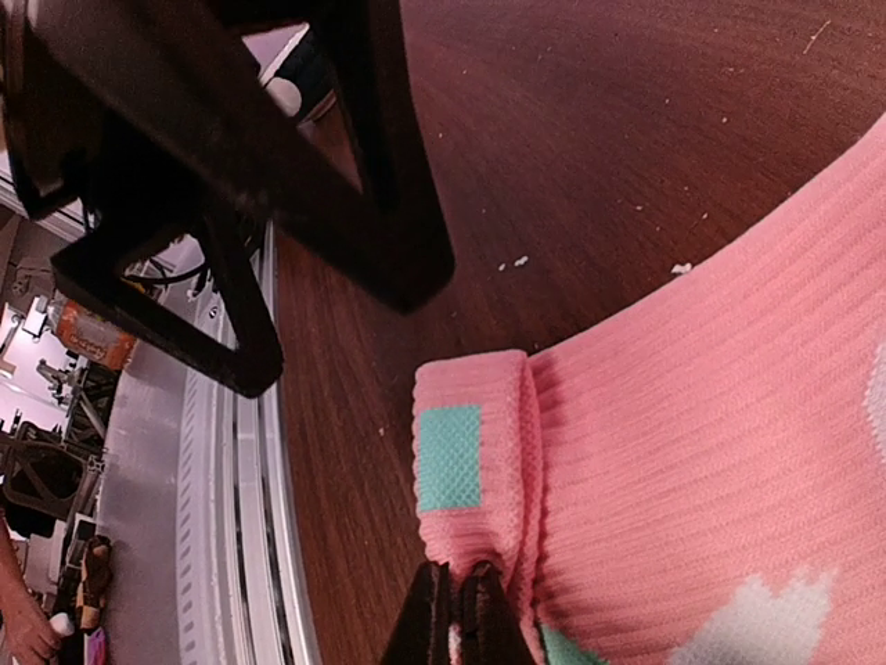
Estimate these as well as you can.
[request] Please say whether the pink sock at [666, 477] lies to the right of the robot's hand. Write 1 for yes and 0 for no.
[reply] 1
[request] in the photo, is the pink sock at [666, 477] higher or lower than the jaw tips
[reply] higher
